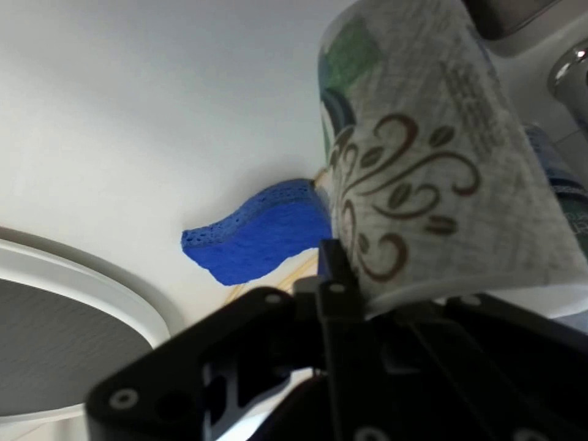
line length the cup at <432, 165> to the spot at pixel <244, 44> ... 14.9 centimeters.
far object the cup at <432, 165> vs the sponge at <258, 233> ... The sponge.
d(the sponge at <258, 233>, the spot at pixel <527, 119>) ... 20.0 centimeters.
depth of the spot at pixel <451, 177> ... 12.4 centimeters.
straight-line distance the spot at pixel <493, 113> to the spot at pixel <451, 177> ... 2.6 centimeters.
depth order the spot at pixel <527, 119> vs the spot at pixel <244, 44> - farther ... The spot at pixel <527, 119>.
